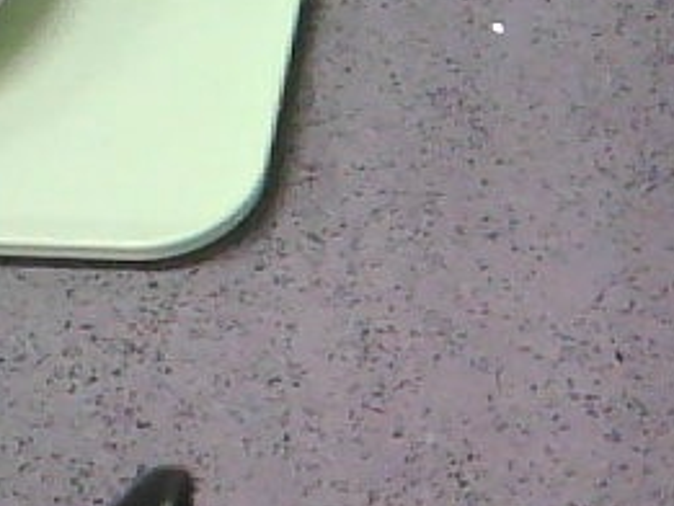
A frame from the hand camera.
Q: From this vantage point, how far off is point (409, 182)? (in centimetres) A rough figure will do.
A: roughly 40 centimetres
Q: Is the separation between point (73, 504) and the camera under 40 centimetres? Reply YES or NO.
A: YES
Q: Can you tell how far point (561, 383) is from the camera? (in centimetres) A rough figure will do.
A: roughly 35 centimetres
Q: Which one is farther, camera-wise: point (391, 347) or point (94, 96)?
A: point (94, 96)
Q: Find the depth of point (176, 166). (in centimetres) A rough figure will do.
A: roughly 41 centimetres
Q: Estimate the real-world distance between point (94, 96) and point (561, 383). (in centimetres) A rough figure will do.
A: roughly 19 centimetres
